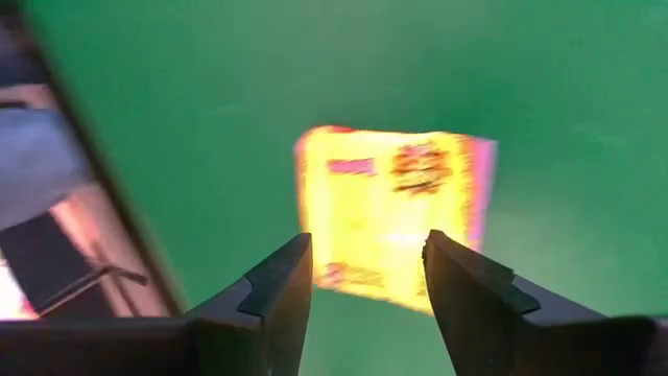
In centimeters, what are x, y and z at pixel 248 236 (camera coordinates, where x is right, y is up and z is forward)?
(-4.9, -2.6, 18.5)

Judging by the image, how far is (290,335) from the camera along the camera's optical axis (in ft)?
0.24

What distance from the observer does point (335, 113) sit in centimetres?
14.6

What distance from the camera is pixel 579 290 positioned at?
5.43 inches

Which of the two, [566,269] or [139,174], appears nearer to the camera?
[566,269]

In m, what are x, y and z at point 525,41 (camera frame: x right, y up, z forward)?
(0.064, 0.051, 0.116)

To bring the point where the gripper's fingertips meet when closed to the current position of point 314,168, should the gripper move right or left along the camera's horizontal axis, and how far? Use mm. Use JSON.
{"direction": "left", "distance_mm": 22}

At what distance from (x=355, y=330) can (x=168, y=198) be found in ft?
0.42

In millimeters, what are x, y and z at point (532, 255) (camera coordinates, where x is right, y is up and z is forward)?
(80, -27, 139)

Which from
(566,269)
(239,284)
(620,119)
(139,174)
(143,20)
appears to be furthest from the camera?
(139,174)

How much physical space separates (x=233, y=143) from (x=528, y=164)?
131 mm

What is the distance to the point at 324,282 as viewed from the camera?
174mm

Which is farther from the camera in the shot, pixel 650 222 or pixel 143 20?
pixel 143 20

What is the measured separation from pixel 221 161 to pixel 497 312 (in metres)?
0.15

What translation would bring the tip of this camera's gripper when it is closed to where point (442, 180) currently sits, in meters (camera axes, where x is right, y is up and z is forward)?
(0.030, 0.022, 0.027)

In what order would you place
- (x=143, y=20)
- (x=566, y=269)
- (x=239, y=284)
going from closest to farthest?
1. (x=239, y=284)
2. (x=566, y=269)
3. (x=143, y=20)

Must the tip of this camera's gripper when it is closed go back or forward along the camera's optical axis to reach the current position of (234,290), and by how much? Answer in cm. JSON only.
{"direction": "back", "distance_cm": 4.3}

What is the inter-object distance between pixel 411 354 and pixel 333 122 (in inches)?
4.92

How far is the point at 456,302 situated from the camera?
8.1 cm

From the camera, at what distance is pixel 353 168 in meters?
0.15

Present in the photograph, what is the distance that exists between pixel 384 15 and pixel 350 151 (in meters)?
0.05

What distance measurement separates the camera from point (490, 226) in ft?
0.46

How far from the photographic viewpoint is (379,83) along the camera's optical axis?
0.14 m

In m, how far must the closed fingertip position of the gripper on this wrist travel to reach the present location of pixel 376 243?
0.04

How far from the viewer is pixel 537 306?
0.06 meters

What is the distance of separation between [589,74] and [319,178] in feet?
0.35
